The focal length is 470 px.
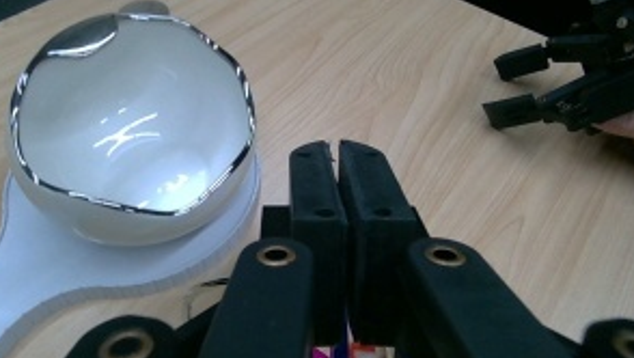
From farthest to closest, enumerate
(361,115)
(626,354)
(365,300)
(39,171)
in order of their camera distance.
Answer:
(361,115) → (39,171) → (365,300) → (626,354)

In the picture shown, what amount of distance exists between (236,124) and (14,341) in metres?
0.174

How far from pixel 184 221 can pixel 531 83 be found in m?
0.347

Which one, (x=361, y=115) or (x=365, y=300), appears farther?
(x=361, y=115)

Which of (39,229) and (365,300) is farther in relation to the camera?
(39,229)

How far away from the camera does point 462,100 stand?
41.1 centimetres

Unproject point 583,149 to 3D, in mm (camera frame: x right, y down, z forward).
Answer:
(215, -24, 392)

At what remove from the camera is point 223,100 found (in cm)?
29.7

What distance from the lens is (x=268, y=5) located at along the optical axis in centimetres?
46.8

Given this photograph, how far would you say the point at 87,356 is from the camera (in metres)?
0.055

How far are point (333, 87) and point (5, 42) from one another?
0.974 feet

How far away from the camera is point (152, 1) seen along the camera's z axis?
0.453m

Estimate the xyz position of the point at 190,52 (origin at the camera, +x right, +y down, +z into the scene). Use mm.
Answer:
(-79, -79, 286)

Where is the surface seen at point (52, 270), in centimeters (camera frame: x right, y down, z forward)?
(-15.4, 5.3, 26.5)

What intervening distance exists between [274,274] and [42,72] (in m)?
0.222

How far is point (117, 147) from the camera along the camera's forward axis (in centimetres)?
30.3

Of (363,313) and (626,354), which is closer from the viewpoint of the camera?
(626,354)

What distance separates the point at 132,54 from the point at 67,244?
123 mm

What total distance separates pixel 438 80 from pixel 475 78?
0.036 metres

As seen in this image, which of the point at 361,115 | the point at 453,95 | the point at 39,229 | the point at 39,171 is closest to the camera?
the point at 39,171

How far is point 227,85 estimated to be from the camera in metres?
0.286

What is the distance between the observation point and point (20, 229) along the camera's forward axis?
27.8 centimetres

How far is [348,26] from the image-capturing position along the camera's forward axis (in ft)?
1.508
